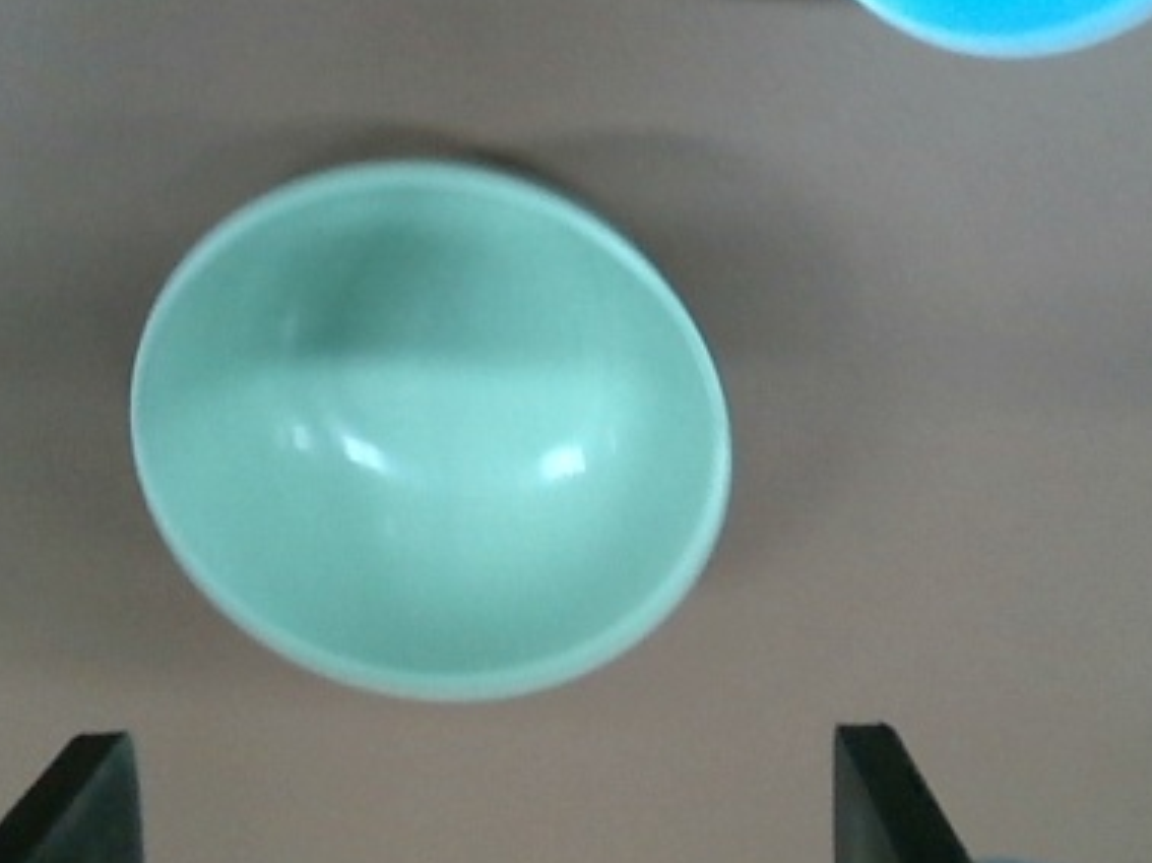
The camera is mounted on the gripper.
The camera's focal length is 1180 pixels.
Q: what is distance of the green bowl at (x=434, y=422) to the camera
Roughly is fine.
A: 0.32 m, roughly.
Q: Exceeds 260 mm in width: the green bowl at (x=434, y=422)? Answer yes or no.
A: No.
